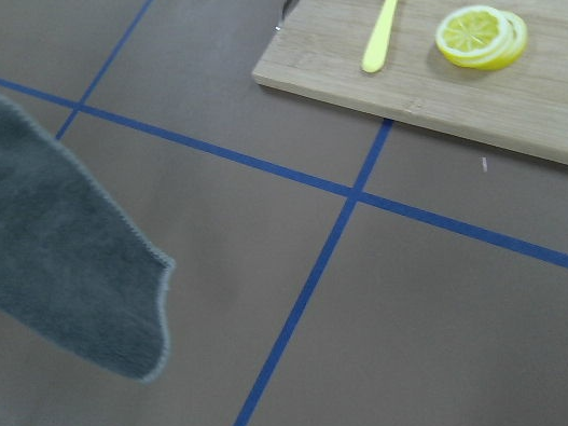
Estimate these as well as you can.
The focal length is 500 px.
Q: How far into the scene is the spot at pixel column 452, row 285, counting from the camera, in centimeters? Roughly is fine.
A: 38 cm
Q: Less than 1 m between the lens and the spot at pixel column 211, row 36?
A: Yes
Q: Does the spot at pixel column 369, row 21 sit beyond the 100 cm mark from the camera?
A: No
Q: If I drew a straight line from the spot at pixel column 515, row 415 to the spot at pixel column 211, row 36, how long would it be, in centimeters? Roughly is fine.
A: 51 cm
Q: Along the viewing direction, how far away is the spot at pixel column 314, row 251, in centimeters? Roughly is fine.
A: 44 cm
